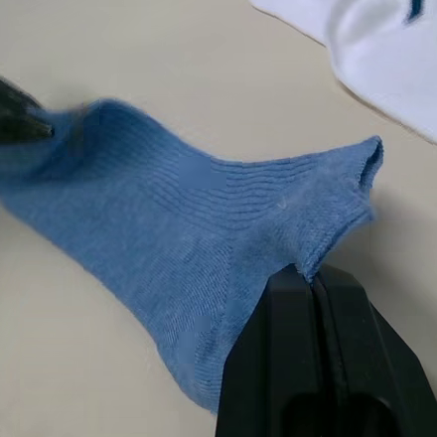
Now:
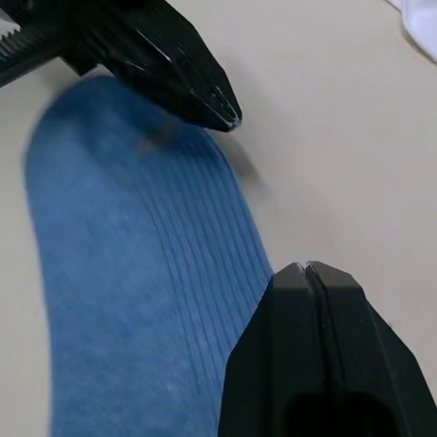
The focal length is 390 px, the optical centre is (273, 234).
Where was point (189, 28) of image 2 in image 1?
moved
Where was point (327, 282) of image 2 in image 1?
on the gripper
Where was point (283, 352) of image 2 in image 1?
on the gripper
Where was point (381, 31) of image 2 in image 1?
[311, 88]
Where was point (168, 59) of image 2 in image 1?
moved
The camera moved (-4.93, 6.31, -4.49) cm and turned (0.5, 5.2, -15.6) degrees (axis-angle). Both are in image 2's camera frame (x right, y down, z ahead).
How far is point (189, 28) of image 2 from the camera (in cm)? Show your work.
Same point in image 1: it moved, so can't triangulate
Estimated depth ≈ 14.7 cm
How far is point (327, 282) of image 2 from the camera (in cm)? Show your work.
Same point in image 1: it moves with the camera, so can't triangulate
Estimated depth ≈ 7.8 cm
